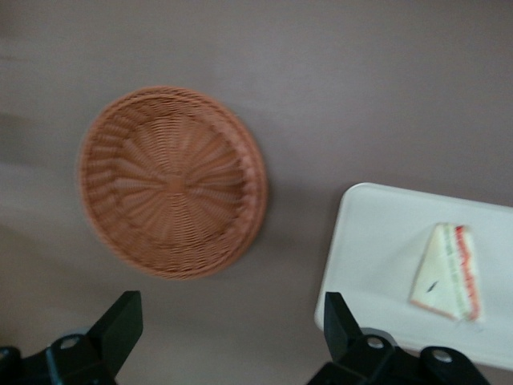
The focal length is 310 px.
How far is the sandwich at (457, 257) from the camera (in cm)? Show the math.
Physical size: about 14.4 cm
Edge pixels: (443, 316), (466, 226)
Apparent size = sqrt((466 - 443)^2 + (316 - 226)^2) = 93 px
Depth = focal length * physical size / apparent size = 310 * 14.4 / 93 = 48.0 cm
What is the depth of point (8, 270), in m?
0.58
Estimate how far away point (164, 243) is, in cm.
52.5
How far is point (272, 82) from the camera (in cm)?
46.8
